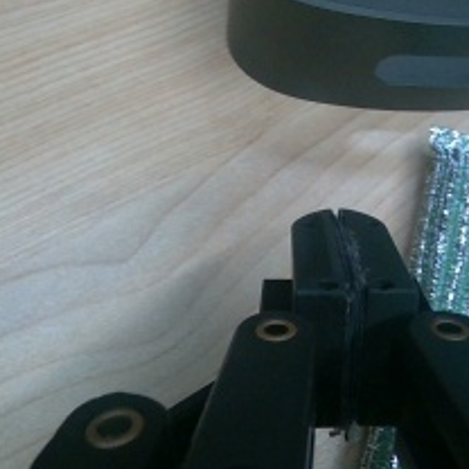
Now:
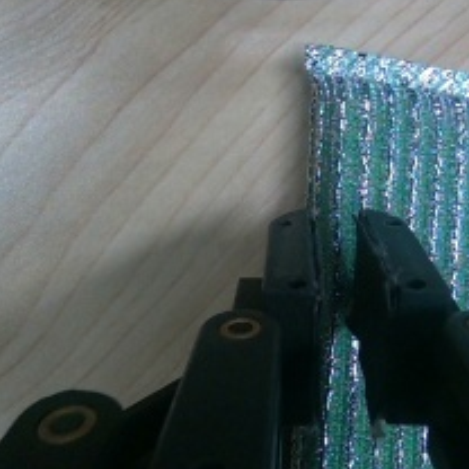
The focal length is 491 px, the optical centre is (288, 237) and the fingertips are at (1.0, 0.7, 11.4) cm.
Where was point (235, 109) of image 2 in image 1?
[357, 182]
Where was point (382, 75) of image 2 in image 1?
out of view
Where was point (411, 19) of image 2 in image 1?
out of view
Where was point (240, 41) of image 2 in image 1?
[363, 136]
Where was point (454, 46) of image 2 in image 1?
out of view
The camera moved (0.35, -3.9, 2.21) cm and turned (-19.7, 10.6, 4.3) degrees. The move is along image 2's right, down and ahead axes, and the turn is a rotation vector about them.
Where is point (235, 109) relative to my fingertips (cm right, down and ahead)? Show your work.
In image 1: (357, 182)
Lens distortion: small
Corrected for the turn = (357, 182) rotated by (19.7, -10.6, -4.3) degrees = (256, -5)
Disparity in y = -5 − 109 = -114 px
Pixels from centre = -5 − 237 = -242 px
Depth = (focal length × move down − pixels from centre × move ahead) / disparity = (491 × (-3.9) − (-242) × 2.21) / (-114) = (-1914.9 − (-534.82)) / (-114) = -1380.08 / (-114) = 12.1 cm
Right of the camera = (x − centre x) × depth / focal length = (235 − 288) × 12.1 / 491 = -1.3 cm
Down from the camera = (y − centre y) × depth / focal length = (109 − 237) × 12.1 / 491 = -3.2 cm
From the fingertips = (right, down, depth) − fingertips = (-1.3, -3.2, 12.1) − (1.0, 0.7, 11.4) = (-2.3, -3.9, 0.7) cm
If I closed now, would that point be between the fingertips? no
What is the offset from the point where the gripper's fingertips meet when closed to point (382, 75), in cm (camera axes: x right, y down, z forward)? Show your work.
In image 1: out of view, so can't triangulate
Estimated depth ≈ 11.3 cm
Right of the camera = (x − centre x) × depth / focal length = (382 − 288) × 11.3 / 491 = 2.2 cm
Down from the camera = (y − centre y) × depth / focal length = (75 − 237) × 11.3 / 491 = -3.7 cm
From the fingertips = (right, down, depth) − fingertips = (2.2, -3.7, 11.3) − (1.0, 0.7, 11.4) = (1.2, -4.4, -0.1) cm
If I closed now, would that point be between the fingertips? no
